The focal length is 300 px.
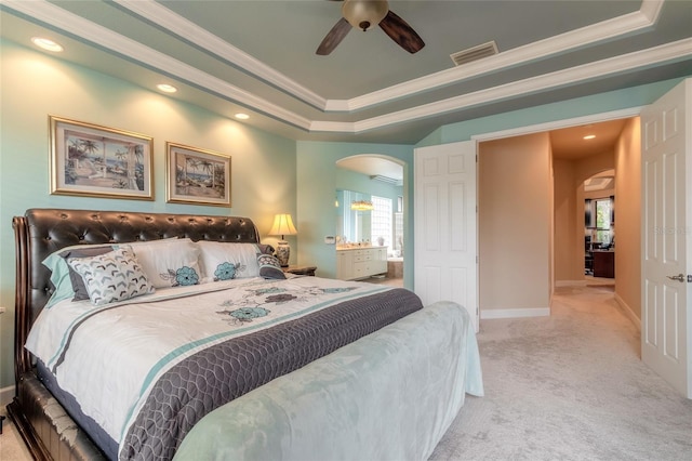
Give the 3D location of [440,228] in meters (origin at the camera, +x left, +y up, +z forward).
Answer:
(-1.19, 0.02, 3.82)

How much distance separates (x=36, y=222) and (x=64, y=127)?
2.66 feet

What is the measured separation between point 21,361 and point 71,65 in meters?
2.29

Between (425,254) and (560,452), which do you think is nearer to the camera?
(560,452)

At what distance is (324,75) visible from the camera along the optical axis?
3.19 metres

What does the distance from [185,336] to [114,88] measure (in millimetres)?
2665

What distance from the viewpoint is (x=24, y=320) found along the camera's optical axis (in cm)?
210

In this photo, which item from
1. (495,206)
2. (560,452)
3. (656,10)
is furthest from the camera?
(495,206)

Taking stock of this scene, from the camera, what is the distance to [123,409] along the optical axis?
1.09 meters

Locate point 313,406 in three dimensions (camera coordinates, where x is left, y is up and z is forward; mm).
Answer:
(105, -558, 966)

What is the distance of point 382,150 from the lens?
487cm

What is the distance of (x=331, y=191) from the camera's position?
4.71 m

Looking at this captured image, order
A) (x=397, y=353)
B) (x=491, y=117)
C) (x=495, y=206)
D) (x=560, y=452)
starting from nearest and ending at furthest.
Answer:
(x=397, y=353), (x=560, y=452), (x=491, y=117), (x=495, y=206)

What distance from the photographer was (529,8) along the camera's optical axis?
2.24 metres

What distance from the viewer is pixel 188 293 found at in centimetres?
209

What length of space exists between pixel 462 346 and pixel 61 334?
92.7 inches

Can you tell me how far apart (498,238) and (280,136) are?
11.6 feet

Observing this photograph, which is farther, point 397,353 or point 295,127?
point 295,127

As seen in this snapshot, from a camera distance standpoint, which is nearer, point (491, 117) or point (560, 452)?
point (560, 452)

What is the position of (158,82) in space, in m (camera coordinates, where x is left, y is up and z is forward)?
(1.74, 1.37, 2.82)

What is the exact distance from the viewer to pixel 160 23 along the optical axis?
2.23 m

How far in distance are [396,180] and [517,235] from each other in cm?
510

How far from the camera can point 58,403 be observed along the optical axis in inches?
65.1
